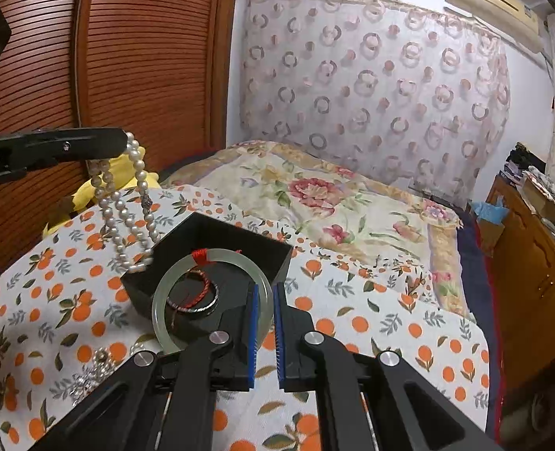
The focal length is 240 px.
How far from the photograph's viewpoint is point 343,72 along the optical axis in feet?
5.227

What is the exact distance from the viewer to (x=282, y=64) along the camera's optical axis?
1730 millimetres

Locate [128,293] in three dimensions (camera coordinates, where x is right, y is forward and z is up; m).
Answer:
(-0.144, 0.198, -0.066)

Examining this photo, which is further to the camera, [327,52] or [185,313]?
[327,52]

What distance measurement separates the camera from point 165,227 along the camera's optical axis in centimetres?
34.4

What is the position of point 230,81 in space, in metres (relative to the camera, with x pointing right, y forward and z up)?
(-0.414, 1.897, 1.306)

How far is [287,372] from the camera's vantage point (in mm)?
67

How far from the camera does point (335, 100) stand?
1.748m

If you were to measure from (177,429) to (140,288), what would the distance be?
0.709ft

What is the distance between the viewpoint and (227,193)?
94.3 cm

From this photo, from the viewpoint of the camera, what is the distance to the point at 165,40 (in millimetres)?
720

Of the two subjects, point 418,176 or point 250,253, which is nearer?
point 250,253

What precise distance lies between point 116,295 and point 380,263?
27.59 inches

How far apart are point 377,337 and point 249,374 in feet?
0.726

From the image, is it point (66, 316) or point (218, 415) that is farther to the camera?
point (66, 316)

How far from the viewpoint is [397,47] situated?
4.270 feet

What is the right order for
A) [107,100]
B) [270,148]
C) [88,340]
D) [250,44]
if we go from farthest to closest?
[250,44], [270,148], [107,100], [88,340]

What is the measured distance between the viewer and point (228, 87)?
1920mm

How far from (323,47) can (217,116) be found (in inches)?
41.74

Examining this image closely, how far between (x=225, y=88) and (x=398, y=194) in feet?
5.065

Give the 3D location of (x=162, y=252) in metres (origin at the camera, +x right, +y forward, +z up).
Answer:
(-0.126, 0.243, -0.030)

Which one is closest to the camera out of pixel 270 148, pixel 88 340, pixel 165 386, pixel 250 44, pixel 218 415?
pixel 165 386

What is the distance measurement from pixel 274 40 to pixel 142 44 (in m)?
1.411
